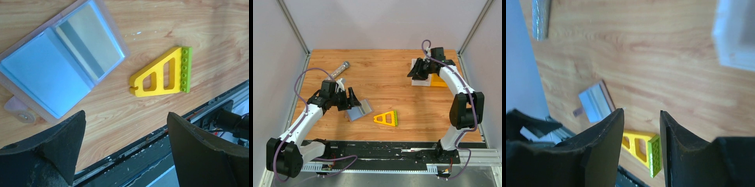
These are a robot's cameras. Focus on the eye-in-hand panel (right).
Looking down the gripper's axis, the fingertips are behind the white bin at (724, 42) by 6.2 cm.
The lateral offset of the white bin at (724, 42) from the gripper fingertips is 8.1 cm to the right.
